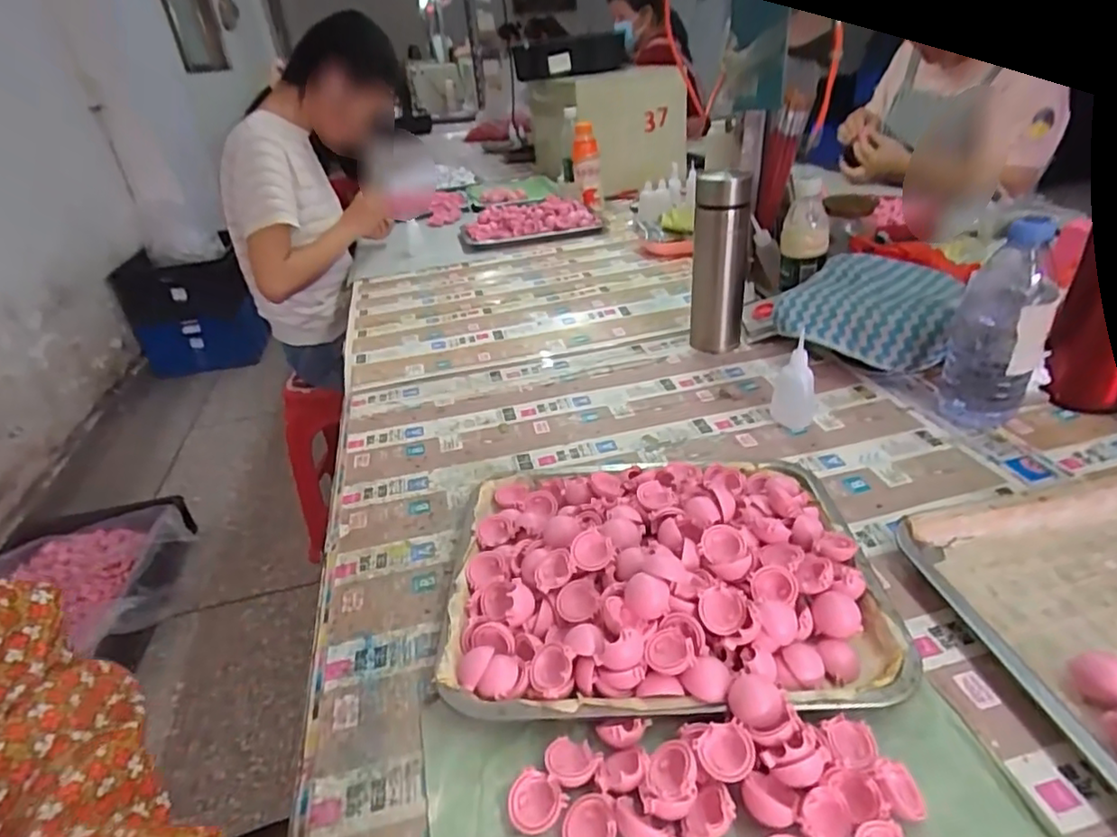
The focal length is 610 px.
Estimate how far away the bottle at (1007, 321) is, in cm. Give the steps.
Edge pixels: (1037, 216), (968, 427)
Actual size ≈ 20.7 cm
Apparent size = √((1037 - 968)² + (427 - 216)²) = 222 px
Depth = focal length · actual size / apparent size = 610 · 20.7 / 222 = 56.9 cm
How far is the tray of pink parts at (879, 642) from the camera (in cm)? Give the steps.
Edge pixels: (433, 676), (921, 657)
Actual size ≈ 35.9 cm
Apparent size = √((921 - 433)² + (676 - 657)²) = 488 px
Depth = focal length · actual size / apparent size = 610 · 35.9 / 488 = 44.9 cm
